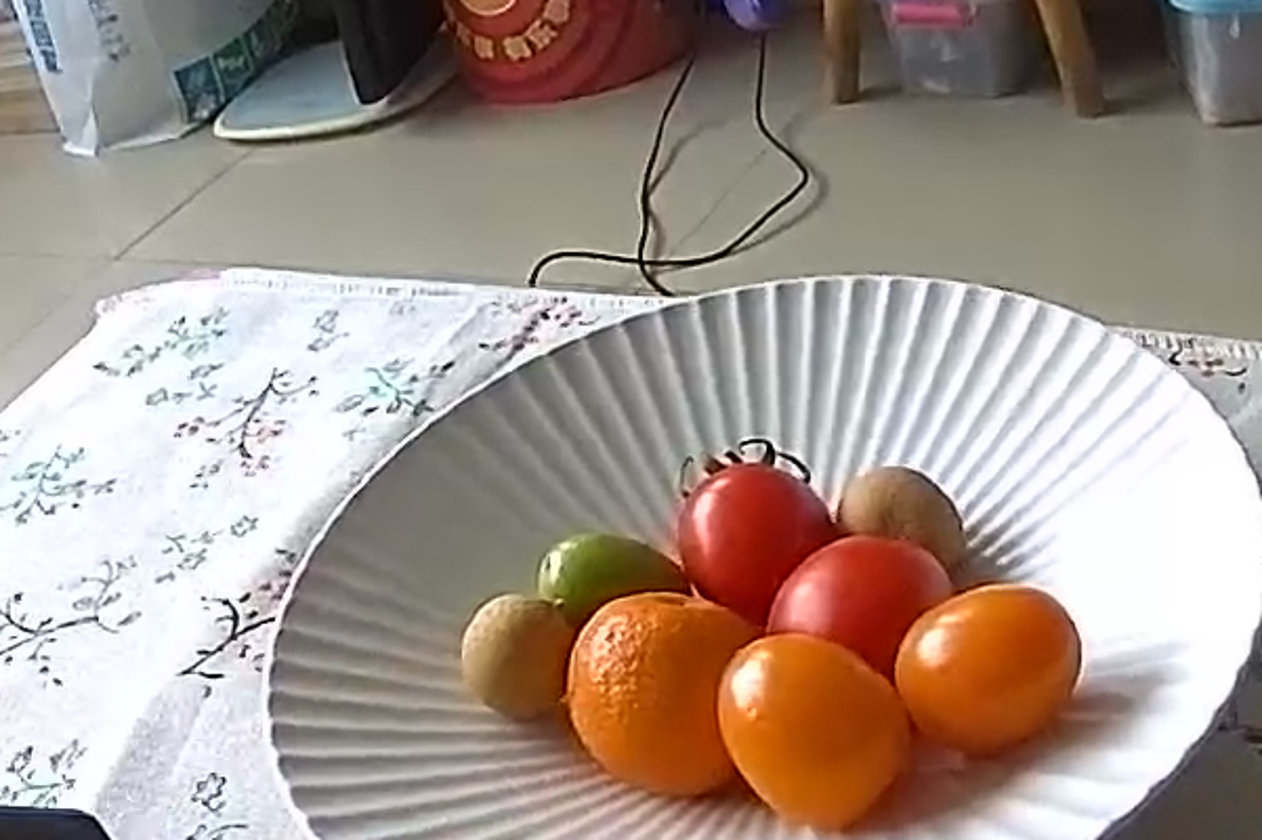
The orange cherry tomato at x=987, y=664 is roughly 3.4 cm across.
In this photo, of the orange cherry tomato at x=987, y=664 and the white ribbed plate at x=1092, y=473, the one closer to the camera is the orange cherry tomato.
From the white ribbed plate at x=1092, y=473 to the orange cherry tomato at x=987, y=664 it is 7.7 cm.
